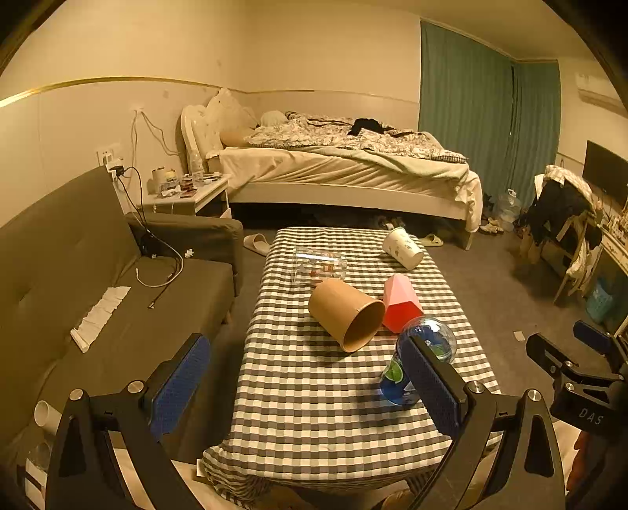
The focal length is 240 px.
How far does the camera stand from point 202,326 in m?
0.648

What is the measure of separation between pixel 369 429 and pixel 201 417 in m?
0.669

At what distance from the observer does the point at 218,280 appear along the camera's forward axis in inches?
31.93

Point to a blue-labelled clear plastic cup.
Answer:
[394, 377]

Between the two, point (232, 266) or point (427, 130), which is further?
point (427, 130)

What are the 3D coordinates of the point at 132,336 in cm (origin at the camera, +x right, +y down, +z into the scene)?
(-51.6, 20.1, 56.4)

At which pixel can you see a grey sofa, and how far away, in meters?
(98, 294), 0.658 meters

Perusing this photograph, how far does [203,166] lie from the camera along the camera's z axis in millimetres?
1446

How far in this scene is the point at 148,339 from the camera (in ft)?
1.856

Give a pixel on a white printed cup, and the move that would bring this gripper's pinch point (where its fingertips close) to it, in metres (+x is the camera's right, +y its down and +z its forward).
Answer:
(402, 248), offset (0.214, -0.078, 0.367)

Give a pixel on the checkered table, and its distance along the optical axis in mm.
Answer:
(314, 412), 262 mm

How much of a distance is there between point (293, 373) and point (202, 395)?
618 millimetres

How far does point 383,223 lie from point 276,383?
1.584 metres

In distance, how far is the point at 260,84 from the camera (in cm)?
225.2

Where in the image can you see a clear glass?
[320, 265]

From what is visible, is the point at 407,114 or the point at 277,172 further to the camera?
the point at 407,114

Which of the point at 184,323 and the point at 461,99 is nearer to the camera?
the point at 184,323

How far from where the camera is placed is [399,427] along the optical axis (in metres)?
0.237

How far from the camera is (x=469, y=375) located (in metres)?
0.286

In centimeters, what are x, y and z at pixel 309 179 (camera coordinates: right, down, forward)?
(2.4, -56.4, 146.7)

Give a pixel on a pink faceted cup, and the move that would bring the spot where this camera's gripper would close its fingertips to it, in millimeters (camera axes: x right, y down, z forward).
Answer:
[400,302], offset (143, 16, 209)

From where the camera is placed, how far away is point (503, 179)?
8.249 feet

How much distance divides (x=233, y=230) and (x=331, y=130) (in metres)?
1.512
